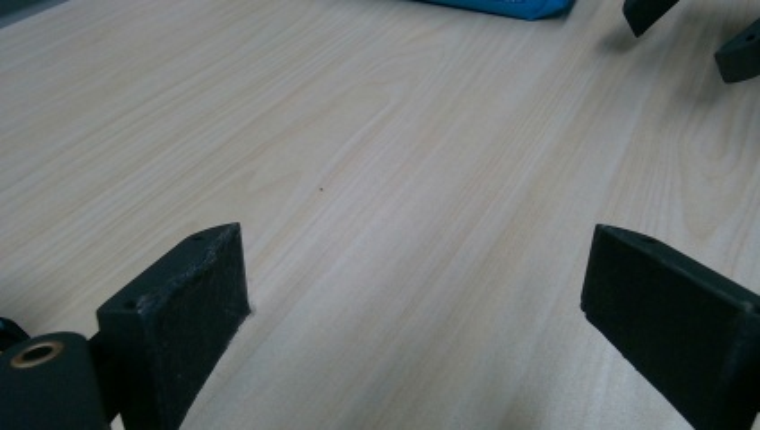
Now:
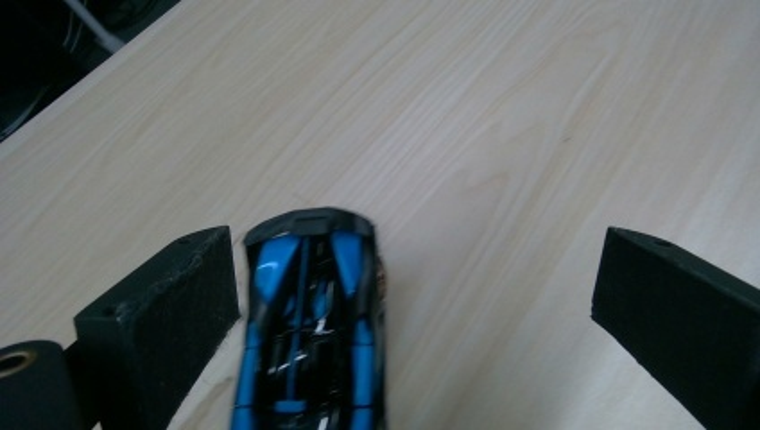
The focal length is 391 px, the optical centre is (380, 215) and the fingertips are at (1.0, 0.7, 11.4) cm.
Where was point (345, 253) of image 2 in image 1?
out of view
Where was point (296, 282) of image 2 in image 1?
out of view
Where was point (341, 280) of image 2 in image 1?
out of view
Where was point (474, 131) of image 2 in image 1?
[223, 178]
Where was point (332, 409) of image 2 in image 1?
out of view
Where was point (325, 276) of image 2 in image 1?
out of view
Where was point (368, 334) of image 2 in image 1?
out of view
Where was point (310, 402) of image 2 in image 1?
out of view
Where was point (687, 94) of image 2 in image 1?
[460, 142]
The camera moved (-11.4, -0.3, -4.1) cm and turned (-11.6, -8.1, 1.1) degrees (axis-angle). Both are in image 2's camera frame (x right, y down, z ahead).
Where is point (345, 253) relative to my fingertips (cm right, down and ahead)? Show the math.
Match in image 1: out of view, so can't triangulate
Estimated depth ≈ 17.5 cm
Right of the camera = (x - centre x) · depth / focal length = (345 - 380) · 17.5 / 391 = -1.6 cm
Down from the camera = (y - centre y) · depth / focal length = (253 - 215) · 17.5 / 391 = 1.7 cm
Offset = (right, down, depth) - fingertips = (-1.6, 1.7, 17.5) - (1.0, 0.7, 11.4) = (-2.6, 1.0, 6.1) cm
Between the fingers? no
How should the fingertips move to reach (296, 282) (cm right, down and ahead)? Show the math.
Match in image 1: out of view, so can't triangulate
Estimated depth ≈ 17.1 cm
Right of the camera = (x - centre x) · depth / focal length = (296 - 380) · 17.1 / 391 = -3.7 cm
Down from the camera = (y - centre y) · depth / focal length = (282 - 215) · 17.1 / 391 = 2.9 cm
Offset = (right, down, depth) - fingertips = (-3.7, 2.9, 17.1) - (1.0, 0.7, 11.4) = (-4.7, 2.2, 5.7) cm
Between the fingers? no
